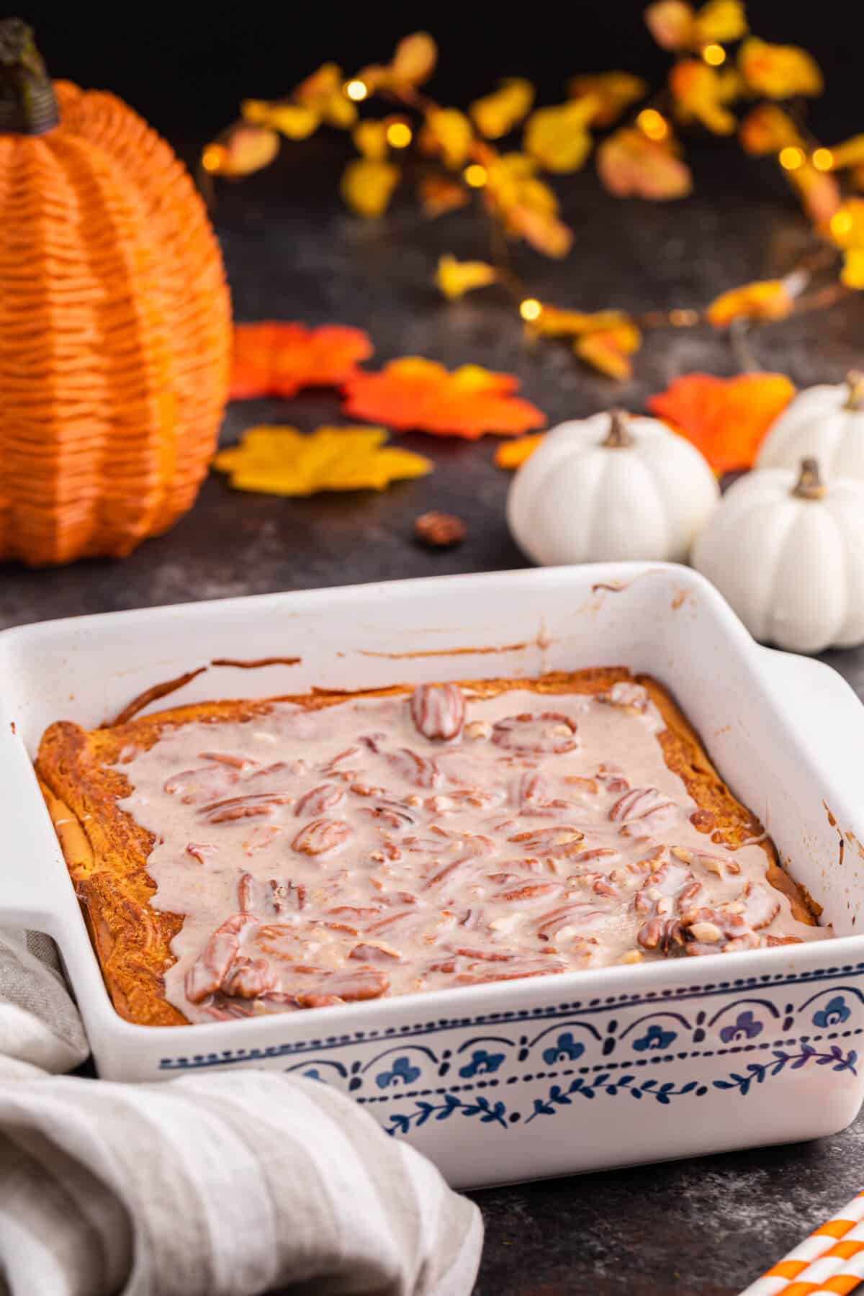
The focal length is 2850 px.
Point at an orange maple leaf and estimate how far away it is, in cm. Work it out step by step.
Location: (439, 398)
Edge pixels: (343, 388), (543, 416)
Size in pixels = sqrt((543 - 343)**2 + (416 - 388)**2) = 202 px
True size ~ 8.0 cm
Distance = focal length * true size / size in pixels = 2850 * 8.0 / 202 = 112.9 cm
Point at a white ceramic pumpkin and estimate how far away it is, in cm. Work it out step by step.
Location: (610, 492)
Edge pixels: (507, 505), (714, 479)
Size in pixels = sqrt((714 - 507)**2 + (505 - 479)**2) = 209 px
True size ~ 7.2 cm
Distance = focal length * true size / size in pixels = 2850 * 7.2 / 209 = 98.2 cm
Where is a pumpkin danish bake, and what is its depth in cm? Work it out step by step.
Location: (407, 842)
Edge pixels: (64, 849), (763, 836)
Size in pixels = sqrt((763 - 64)**2 + (849 - 836)**2) = 699 px
True size ~ 20.2 cm
Distance = focal length * true size / size in pixels = 2850 * 20.2 / 699 = 82.4 cm
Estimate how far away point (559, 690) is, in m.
0.900
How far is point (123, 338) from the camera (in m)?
0.959
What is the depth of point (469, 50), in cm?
134.5
